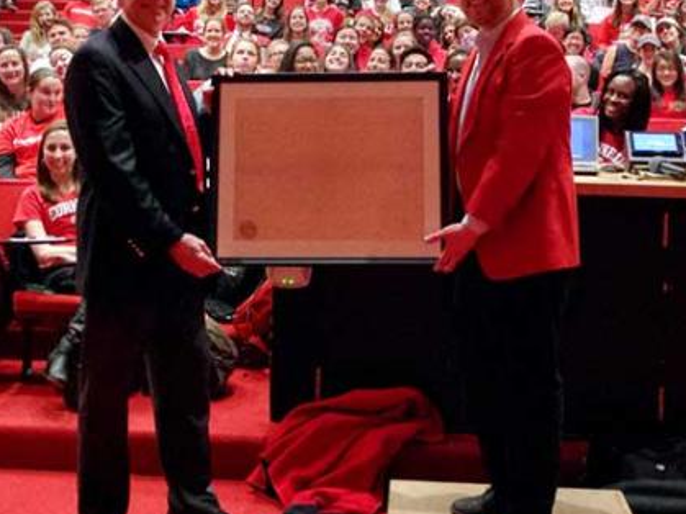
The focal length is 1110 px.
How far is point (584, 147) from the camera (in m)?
3.27
